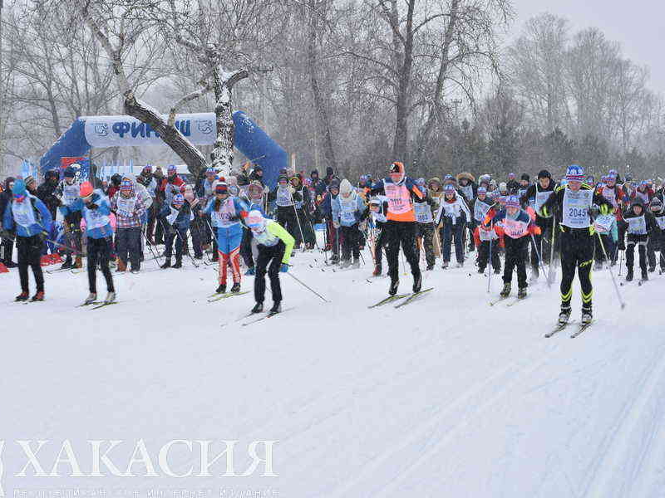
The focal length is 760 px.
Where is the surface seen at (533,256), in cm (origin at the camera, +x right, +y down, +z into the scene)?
(336, 12, 1274)

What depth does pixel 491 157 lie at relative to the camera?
3092 cm

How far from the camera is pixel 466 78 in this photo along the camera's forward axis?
23.9 metres

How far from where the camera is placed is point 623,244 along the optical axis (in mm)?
15075

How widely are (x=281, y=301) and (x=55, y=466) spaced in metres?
6.19

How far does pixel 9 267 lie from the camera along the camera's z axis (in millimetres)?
15811

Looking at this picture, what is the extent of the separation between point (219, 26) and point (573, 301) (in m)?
12.3

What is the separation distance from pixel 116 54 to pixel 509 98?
2001 cm

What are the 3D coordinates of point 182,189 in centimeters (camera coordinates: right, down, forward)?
(-316, -125, 1592)

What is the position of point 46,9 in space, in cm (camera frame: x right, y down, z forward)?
(-726, -608, 1911)

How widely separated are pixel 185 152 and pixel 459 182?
7.46 metres

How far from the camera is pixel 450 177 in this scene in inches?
625

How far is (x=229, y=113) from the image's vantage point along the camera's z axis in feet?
66.4

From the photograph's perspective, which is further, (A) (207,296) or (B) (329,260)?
(B) (329,260)

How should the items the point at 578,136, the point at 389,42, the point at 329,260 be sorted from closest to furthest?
the point at 329,260 < the point at 389,42 < the point at 578,136

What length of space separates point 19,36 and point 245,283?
29.9 metres

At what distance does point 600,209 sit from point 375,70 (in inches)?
664

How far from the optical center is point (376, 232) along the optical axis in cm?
1697

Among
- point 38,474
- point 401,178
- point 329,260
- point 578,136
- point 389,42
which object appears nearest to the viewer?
point 38,474

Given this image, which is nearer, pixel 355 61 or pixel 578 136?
pixel 355 61

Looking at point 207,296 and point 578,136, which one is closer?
point 207,296

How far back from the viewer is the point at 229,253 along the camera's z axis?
11859mm

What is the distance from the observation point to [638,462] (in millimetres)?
4654
